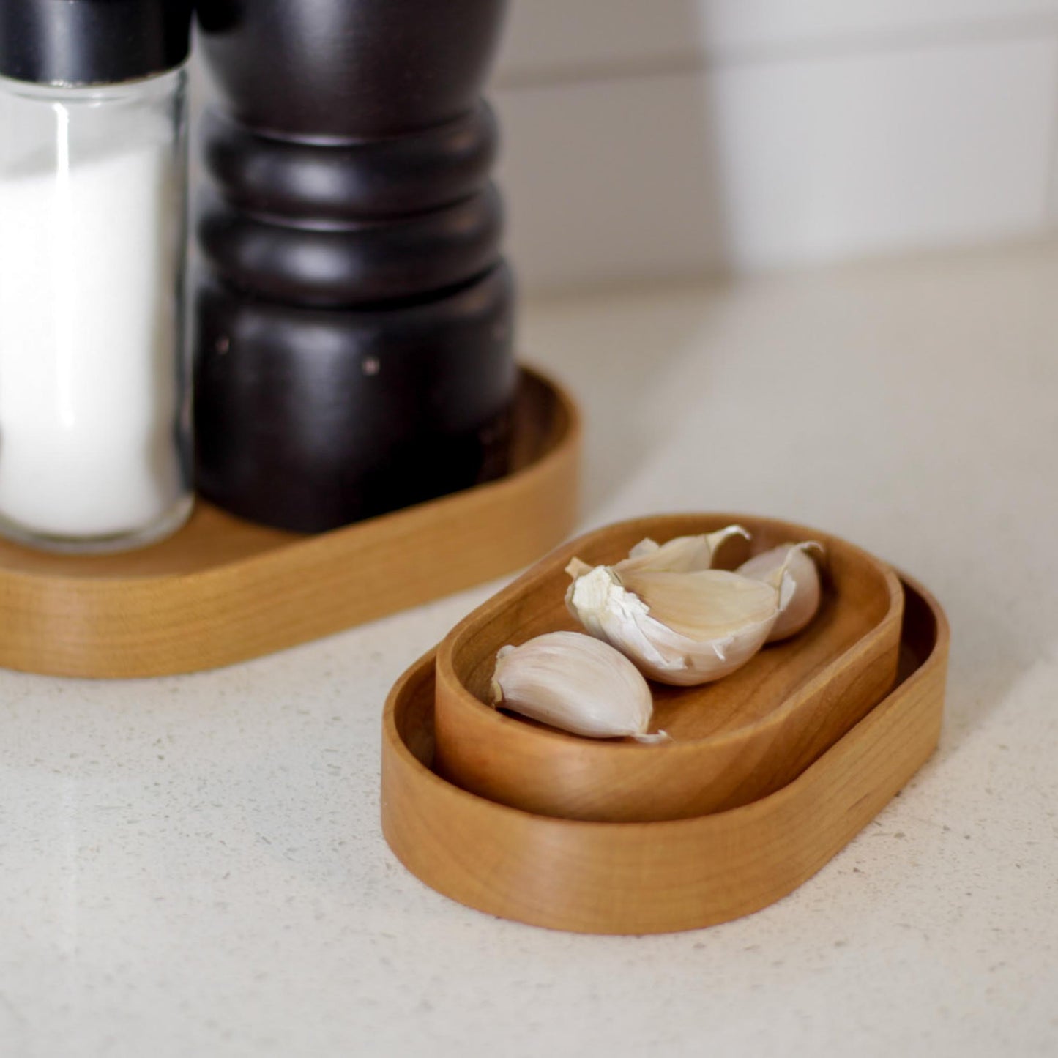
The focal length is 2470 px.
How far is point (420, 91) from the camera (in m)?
0.496
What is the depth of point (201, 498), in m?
0.542
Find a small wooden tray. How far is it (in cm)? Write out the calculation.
Pixel: (653, 851)
Endpoints: (403, 863), (932, 749)
Size in the image = sqrt((932 - 403)**2 + (863 - 749)**2) = 541 px
True size ~ 9.2 cm
Distance from the camera = focal length * true size / size in the image = 2470 * 9.2 / 541 = 42.0 cm
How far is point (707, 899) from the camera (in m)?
0.419
